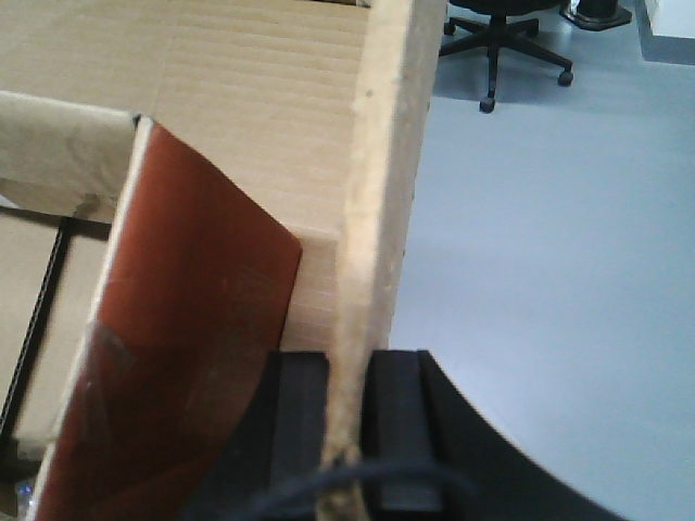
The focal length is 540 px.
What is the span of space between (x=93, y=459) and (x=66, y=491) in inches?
0.41

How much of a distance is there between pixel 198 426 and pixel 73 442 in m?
0.08

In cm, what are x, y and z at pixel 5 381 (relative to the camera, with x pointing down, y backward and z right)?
(6.5, -25.2, -15.9)

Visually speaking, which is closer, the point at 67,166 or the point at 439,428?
the point at 439,428

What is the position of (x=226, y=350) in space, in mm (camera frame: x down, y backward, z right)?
(47, -235, -53)

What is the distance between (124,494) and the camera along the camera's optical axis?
181 millimetres

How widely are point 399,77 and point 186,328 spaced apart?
13.1cm

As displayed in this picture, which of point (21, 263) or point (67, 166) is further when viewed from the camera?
point (21, 263)

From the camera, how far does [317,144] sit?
11.15 inches

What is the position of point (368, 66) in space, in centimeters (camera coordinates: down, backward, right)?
(-3.7, -11.3, 0.4)

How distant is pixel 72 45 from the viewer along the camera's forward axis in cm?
31.9

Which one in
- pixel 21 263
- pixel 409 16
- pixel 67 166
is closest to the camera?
pixel 409 16

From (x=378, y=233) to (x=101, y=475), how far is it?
0.12 metres

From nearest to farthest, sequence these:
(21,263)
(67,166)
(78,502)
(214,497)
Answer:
1. (214,497)
2. (78,502)
3. (67,166)
4. (21,263)

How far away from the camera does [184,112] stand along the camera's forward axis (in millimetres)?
297

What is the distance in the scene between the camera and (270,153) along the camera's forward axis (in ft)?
0.94

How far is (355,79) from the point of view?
0.29 m

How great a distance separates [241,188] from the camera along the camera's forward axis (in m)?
0.28

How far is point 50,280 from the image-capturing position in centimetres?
27.7

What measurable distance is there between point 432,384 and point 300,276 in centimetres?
18.7

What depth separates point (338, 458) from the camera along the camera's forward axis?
0.09m

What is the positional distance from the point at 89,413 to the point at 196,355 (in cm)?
5.8

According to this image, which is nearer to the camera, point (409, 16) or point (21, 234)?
point (409, 16)
